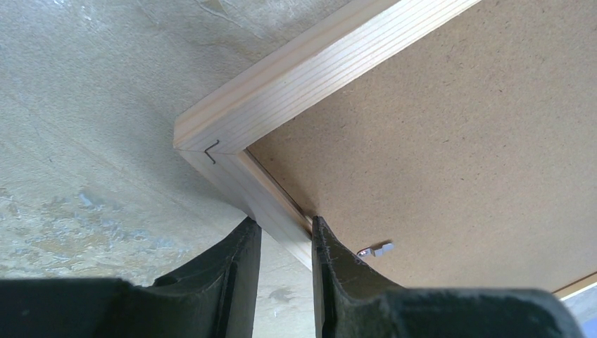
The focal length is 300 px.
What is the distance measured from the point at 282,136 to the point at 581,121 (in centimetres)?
16.7

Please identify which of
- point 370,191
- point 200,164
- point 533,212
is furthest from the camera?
point 533,212

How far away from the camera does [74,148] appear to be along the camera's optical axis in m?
0.11

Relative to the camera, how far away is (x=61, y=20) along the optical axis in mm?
85

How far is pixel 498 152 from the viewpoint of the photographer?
0.17 metres

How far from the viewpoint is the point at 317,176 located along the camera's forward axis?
144 millimetres

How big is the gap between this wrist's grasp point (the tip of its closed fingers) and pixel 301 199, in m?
0.01

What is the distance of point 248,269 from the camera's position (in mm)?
105

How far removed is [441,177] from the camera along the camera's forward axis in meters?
0.17

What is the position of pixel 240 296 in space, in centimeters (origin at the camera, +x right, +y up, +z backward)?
(-1.8, -3.7, -8.9)

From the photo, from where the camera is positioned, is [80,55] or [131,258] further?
[131,258]

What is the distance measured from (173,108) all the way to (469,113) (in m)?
0.13

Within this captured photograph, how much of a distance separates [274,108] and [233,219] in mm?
71

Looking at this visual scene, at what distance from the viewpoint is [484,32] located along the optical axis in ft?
0.38

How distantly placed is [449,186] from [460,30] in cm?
9.0

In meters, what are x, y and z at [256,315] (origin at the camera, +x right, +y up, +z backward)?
(-0.035, -0.106, -0.223)

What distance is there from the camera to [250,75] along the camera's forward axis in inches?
4.16

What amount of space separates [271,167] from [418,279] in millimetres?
172

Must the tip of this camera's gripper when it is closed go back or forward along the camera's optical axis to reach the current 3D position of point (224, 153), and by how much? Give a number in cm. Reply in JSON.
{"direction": "back", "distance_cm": 3.3}

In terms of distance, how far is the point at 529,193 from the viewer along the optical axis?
0.665 feet

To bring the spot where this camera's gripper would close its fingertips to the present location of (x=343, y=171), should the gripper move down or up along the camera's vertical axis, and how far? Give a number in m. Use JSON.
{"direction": "up", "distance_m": 0.024}

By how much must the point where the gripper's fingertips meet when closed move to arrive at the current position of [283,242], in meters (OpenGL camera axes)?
(-0.003, -0.013, -0.011)

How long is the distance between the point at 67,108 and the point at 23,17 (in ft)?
0.09

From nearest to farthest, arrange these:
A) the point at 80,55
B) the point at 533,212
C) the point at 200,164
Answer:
the point at 80,55, the point at 200,164, the point at 533,212

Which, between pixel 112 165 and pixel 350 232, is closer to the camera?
pixel 112 165

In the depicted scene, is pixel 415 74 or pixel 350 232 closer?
pixel 415 74

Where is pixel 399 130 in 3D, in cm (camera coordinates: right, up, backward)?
(4.4, 1.9, -13.7)
